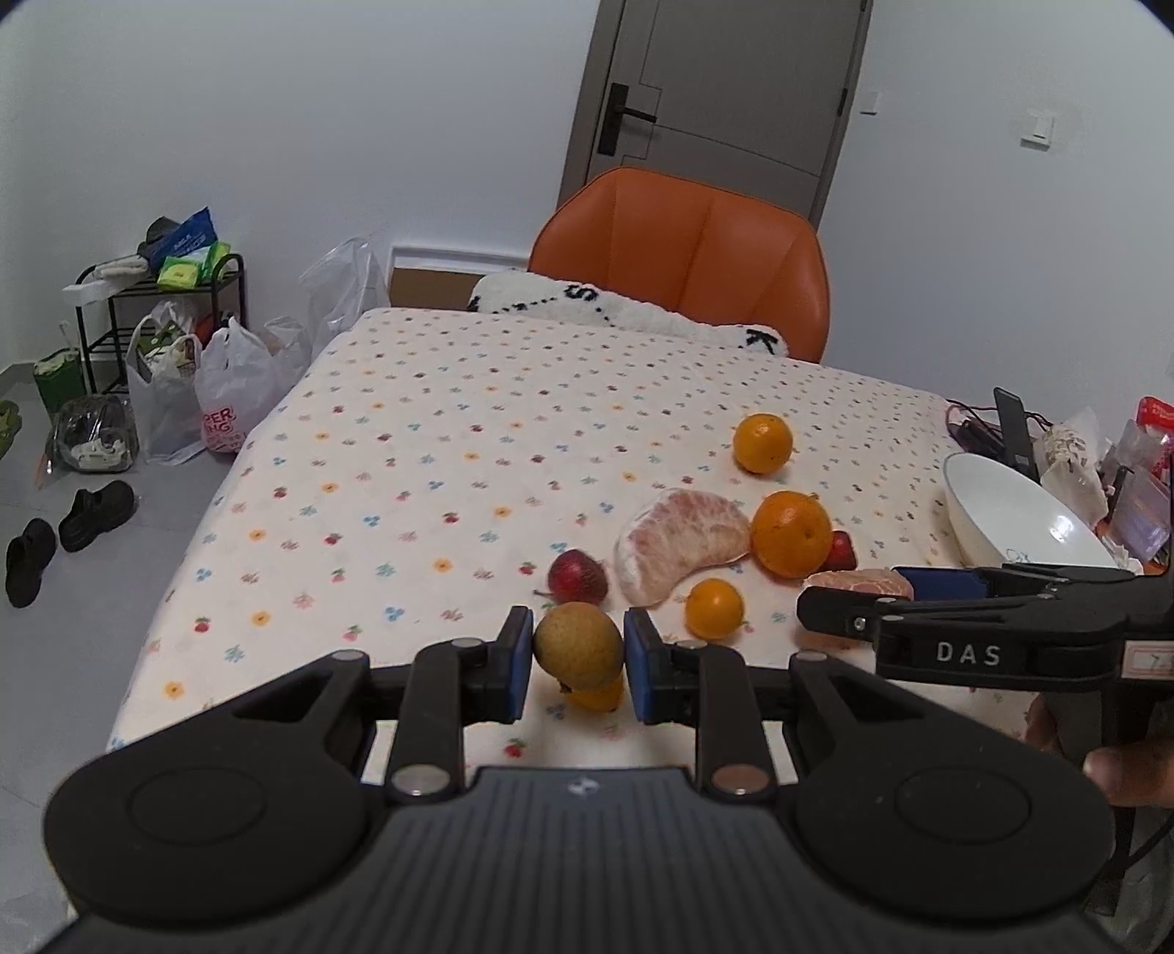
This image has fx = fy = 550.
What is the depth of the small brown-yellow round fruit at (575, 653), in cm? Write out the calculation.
Actual span ≈ 2.2 cm
Edges: (555, 679), (606, 615)
Span in the image = √((606 − 555)² + (679 − 615)²) = 82 px
Depth = focal length × actual span / span in the image = 550 × 2.2 / 82 = 14.8 cm
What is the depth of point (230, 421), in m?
1.21
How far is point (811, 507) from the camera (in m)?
0.25
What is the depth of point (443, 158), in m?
1.37
